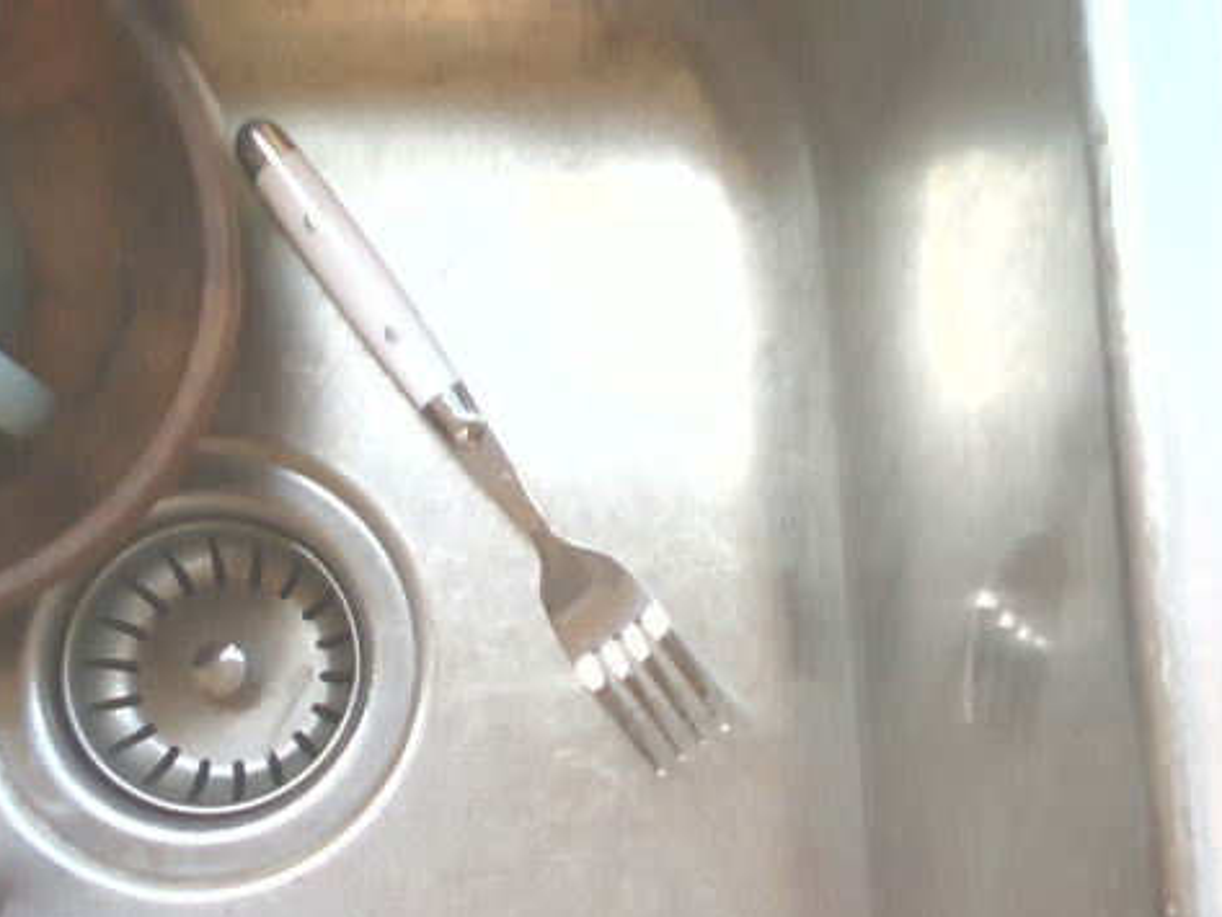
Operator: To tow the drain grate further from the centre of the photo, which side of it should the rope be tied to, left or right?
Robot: left
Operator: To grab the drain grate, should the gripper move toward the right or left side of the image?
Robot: left
